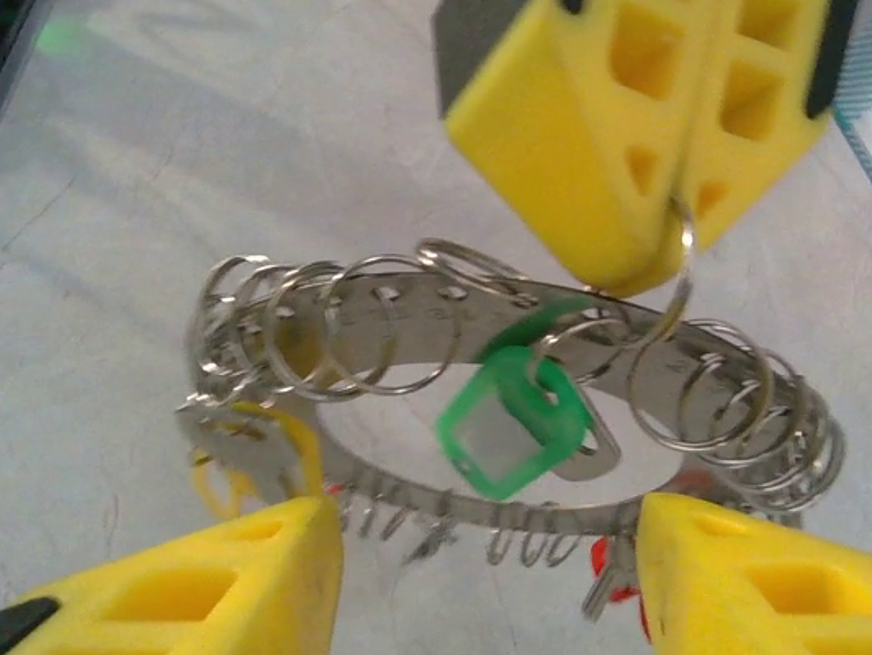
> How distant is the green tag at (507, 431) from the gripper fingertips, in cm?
2.4
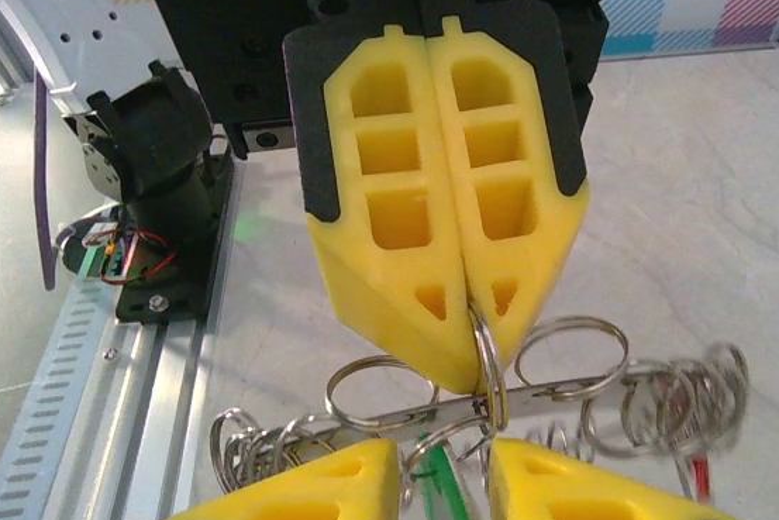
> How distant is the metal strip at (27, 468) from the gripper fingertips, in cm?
38.6
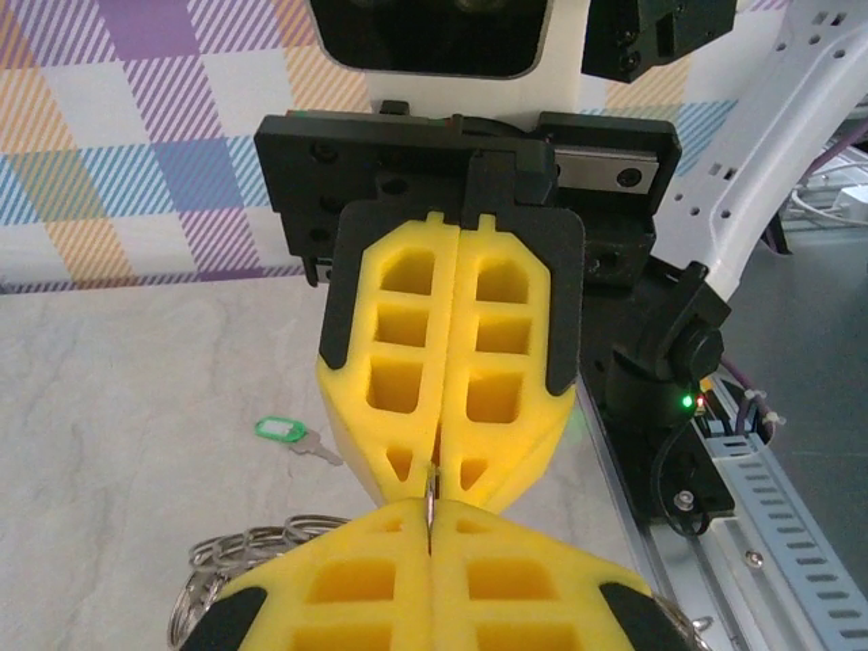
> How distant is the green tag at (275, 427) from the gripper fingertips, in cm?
39.5
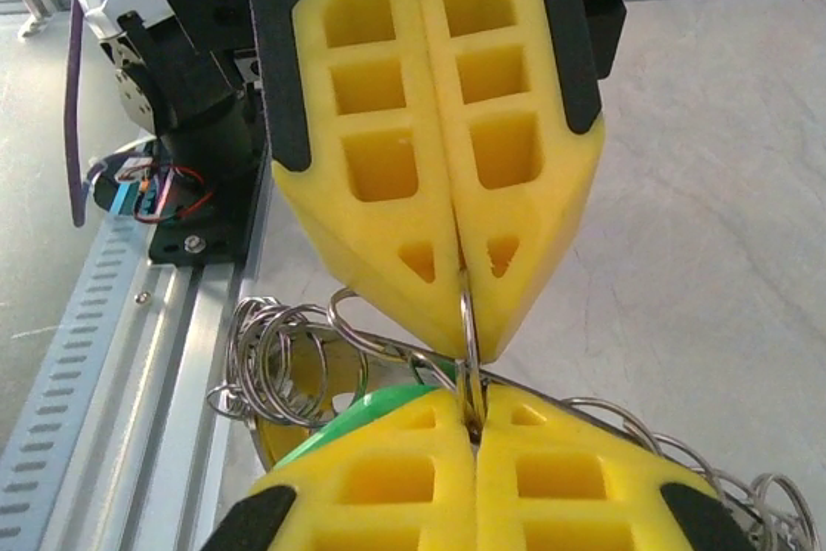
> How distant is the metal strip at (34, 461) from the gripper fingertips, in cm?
35.8
